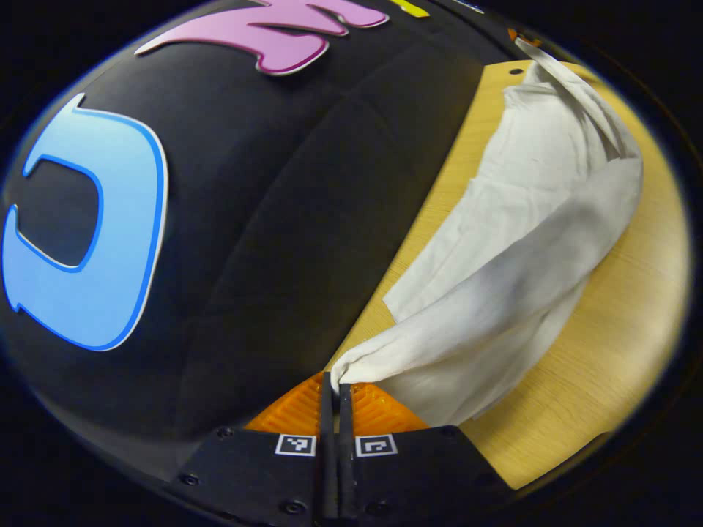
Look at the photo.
Who is nearer to the camera, the black booth wall at 280,220 or the spot at pixel 355,257? Use a full sentence.
Depth-wise, of the black booth wall at 280,220 and the spot at pixel 355,257, the nearer is the black booth wall at 280,220.
80 millimeters — is the spot at pixel 150,353 closer than that to the camera?
nope
the depth at the spot at pixel 325,165? Answer in mm. Use a full sentence.
The spot at pixel 325,165 appears at a camera distance of 243 millimeters.
is the spot at pixel 197,330 more distant from the lens than the spot at pixel 193,230
yep
